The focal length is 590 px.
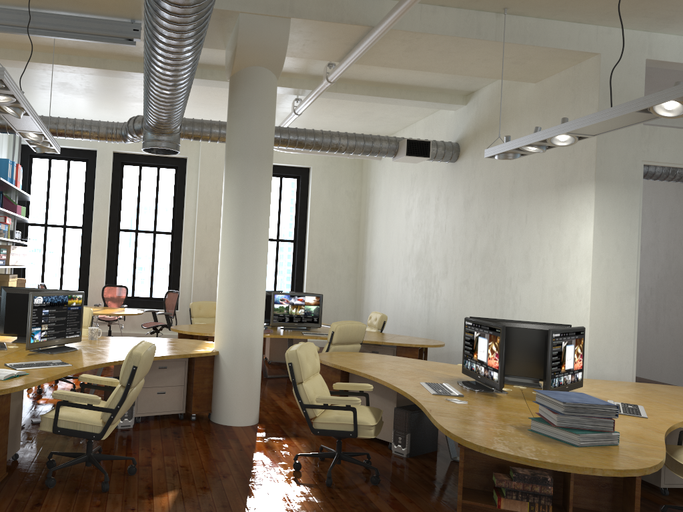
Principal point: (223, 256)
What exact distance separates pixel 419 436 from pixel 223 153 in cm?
830

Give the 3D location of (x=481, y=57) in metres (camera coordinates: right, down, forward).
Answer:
(2.90, -2.23, 6.64)

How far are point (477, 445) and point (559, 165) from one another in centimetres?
496

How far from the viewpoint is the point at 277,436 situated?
5.76m

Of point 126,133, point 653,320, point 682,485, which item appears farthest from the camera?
point 653,320

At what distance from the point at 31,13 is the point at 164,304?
589 cm

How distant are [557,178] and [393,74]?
260 centimetres

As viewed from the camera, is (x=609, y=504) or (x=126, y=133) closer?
(x=609, y=504)

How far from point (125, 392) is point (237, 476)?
1.21m

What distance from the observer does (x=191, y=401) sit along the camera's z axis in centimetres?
614

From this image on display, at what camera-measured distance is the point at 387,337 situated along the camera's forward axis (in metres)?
8.64

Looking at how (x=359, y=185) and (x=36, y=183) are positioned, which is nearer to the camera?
(x=359, y=185)

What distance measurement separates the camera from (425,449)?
5.46m

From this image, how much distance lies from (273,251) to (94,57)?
13745 mm

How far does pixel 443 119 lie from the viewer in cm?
969

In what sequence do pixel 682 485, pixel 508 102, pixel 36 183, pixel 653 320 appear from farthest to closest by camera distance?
pixel 36 183 → pixel 653 320 → pixel 508 102 → pixel 682 485

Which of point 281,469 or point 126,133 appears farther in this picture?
point 126,133

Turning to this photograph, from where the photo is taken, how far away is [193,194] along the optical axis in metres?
12.7

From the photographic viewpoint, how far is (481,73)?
7.16m

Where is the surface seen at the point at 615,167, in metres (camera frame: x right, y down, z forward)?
(4.21, -0.96, 6.35)

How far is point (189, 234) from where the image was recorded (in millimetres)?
12651

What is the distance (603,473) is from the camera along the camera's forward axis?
2863mm

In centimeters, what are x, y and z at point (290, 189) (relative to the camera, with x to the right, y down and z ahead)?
(244, -241, 2148)
